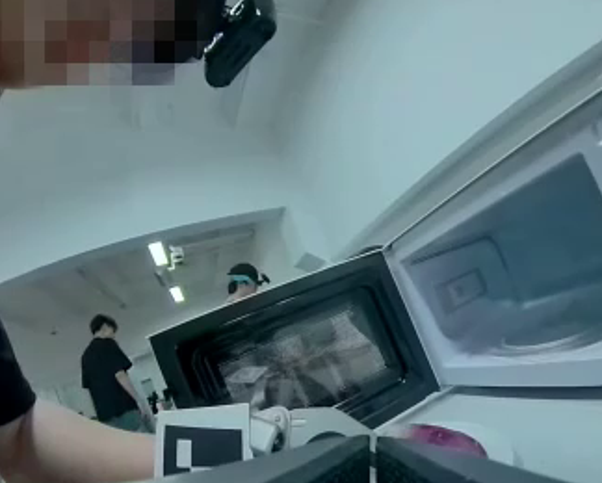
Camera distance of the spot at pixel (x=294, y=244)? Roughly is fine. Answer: Looks like 9 ft.
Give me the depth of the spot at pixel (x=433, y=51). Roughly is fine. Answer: It's about 4 ft away.
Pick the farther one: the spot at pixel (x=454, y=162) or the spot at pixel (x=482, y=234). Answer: The spot at pixel (x=454, y=162) is the more distant one.
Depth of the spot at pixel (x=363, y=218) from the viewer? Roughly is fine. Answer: Roughly 7 ft.
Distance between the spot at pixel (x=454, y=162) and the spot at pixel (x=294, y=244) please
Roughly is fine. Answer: About 6 ft.
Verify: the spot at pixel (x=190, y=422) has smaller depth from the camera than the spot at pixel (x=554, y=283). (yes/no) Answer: Yes.
